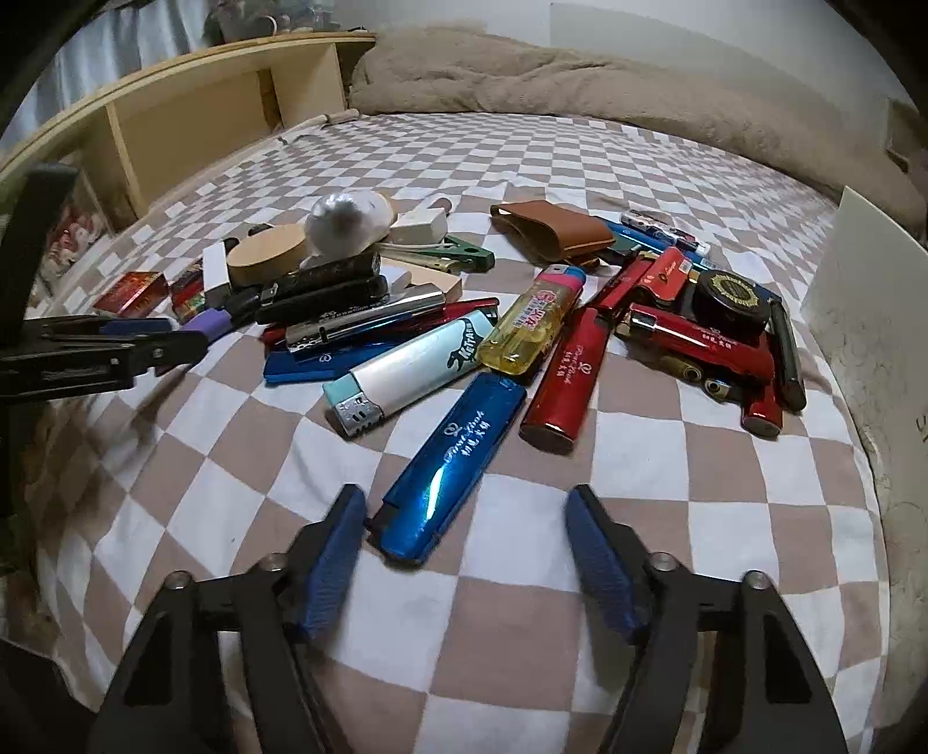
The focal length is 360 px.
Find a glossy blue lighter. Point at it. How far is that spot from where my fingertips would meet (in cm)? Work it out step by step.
Where the fingertips would meet: pixel (470, 498), depth ≈ 12.9 cm
Glossy blue lighter: pixel (420, 506), depth ≈ 10.7 cm
Ahead = object depth − fingertip depth = 10.7 − 12.9 = -2.2 cm
Right of the fingertips ≈ -1.6 cm
Down from the fingertips ≈ -0.3 cm
Distance = √(ahead² + right² + down²) = √((-2.2)² + (-1.6)² + (-0.3)²) = 2.7 cm
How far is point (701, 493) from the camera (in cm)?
10.9
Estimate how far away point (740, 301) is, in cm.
14.5
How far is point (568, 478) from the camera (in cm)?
12.0
